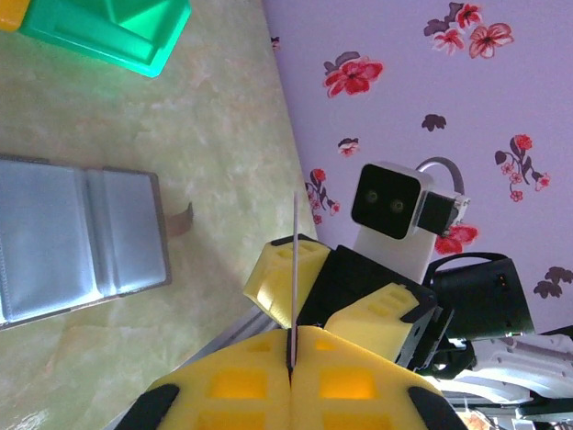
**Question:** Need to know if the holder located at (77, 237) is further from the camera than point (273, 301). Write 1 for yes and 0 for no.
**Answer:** 1

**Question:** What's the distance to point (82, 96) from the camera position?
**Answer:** 28.4 centimetres.

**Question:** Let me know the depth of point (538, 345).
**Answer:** 37.3 centimetres.

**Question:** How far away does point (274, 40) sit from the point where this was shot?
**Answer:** 75.2 centimetres.

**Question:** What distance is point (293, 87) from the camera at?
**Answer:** 75.0 centimetres.

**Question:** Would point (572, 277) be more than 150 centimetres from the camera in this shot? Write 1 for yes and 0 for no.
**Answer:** 0

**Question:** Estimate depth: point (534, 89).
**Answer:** 60.4 centimetres.

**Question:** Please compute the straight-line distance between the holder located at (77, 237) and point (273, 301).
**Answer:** 15.2 centimetres.

